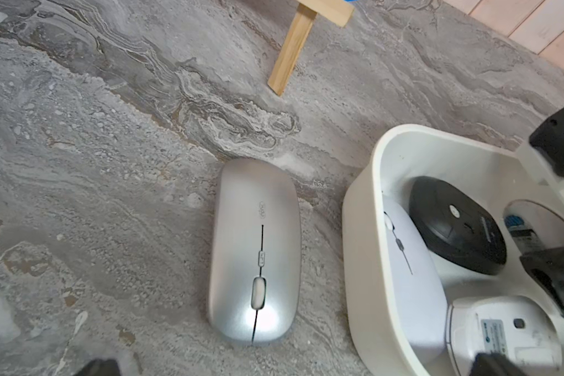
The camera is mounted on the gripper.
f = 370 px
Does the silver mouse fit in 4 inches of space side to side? yes
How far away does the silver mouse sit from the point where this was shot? Looks like 8.6 inches.
